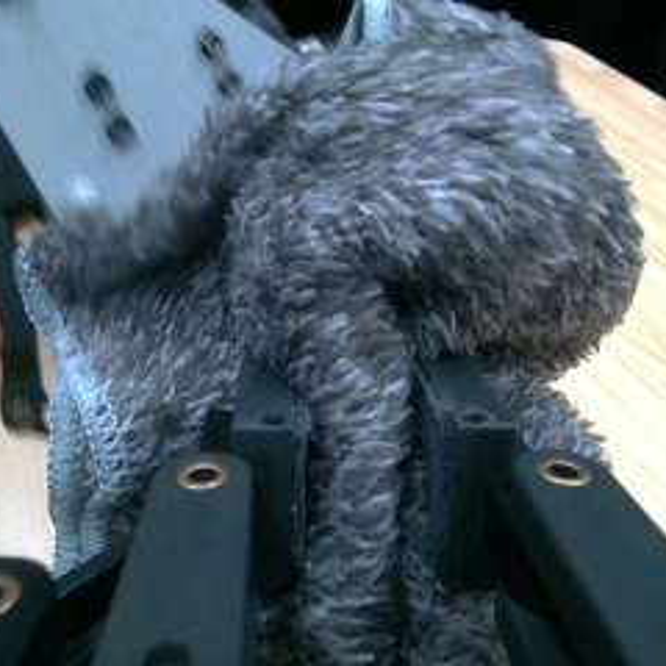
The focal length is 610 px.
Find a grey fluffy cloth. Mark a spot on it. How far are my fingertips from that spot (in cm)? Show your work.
Where the fingertips would meet: at (346, 368), depth ~ 11.2 cm
Grey fluffy cloth: at (387, 223), depth ~ 8.2 cm
Forward = object depth - fingertip depth = 8.2 - 11.2 = -3.0 cm
Right of the fingertips ~ 0.3 cm
Down from the fingertips ~ -2.1 cm
Total distance = sqrt(forward**2 + right**2 + down**2) = sqrt((-3.0)**2 + 0.3**2 + (-2.1)**2) = 3.7 cm
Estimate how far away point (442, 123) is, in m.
0.085
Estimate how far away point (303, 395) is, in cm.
8.5
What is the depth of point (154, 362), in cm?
9.6
